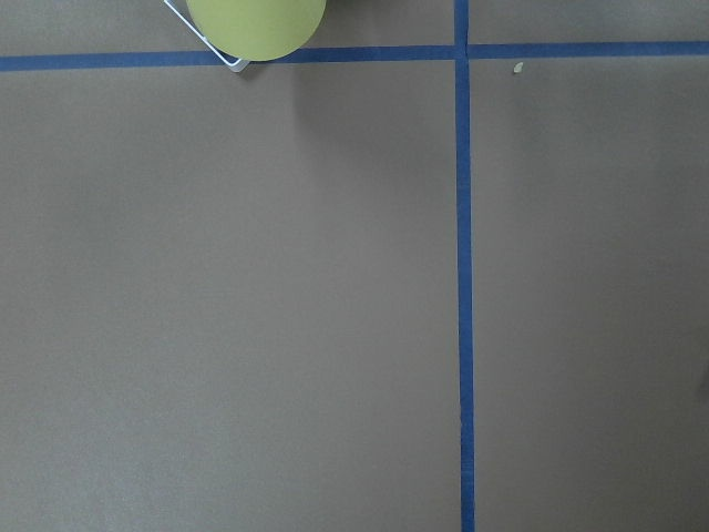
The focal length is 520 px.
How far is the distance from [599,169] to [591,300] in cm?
9.5

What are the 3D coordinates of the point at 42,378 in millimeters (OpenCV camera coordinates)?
(-226, 79, 371)

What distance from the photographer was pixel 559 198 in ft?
1.206

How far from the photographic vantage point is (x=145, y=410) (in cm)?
37.4

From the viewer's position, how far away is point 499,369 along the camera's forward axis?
0.375 metres

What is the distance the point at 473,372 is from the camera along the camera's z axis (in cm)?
37.5

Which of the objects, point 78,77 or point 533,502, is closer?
point 78,77

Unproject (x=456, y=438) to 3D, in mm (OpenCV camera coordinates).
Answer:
(75, 124, 378)

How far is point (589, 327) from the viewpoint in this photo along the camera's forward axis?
374mm

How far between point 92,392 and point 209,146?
0.197 meters

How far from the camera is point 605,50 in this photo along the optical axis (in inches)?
14.22

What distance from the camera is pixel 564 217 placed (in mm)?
368

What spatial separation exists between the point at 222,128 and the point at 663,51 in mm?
315

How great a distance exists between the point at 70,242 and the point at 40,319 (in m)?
0.060

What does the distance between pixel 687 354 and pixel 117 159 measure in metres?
0.433

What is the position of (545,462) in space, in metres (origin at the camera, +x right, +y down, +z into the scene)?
(0.141, 0.143, 0.380)

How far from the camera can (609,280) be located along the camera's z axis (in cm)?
37.2

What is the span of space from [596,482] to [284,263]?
28.2cm

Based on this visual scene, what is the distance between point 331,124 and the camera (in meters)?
0.362
